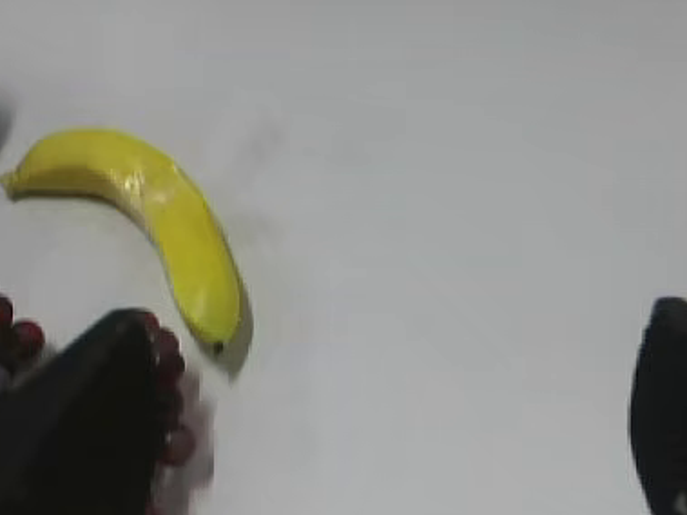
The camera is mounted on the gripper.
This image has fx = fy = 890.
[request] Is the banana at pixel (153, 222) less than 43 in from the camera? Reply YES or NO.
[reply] YES.
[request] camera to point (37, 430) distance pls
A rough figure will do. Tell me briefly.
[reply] From where the picture was taken, point (37, 430) is about 4 in away.
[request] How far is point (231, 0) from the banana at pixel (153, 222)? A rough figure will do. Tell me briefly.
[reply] Taking depth into account, point (231, 0) and the banana at pixel (153, 222) are 10 in apart.
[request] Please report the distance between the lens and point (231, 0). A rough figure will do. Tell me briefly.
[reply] From the viewpoint of this photo, point (231, 0) is 27 in away.
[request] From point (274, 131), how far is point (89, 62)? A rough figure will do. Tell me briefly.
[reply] The actual distance between point (274, 131) and point (89, 62) is close to 6 in.
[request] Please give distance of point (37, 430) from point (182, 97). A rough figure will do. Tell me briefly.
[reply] Measured point to point, point (37, 430) and point (182, 97) are 21 in apart.
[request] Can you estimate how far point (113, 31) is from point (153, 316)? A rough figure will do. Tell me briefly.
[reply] From point (153, 316) to point (113, 31) it is 12 in.
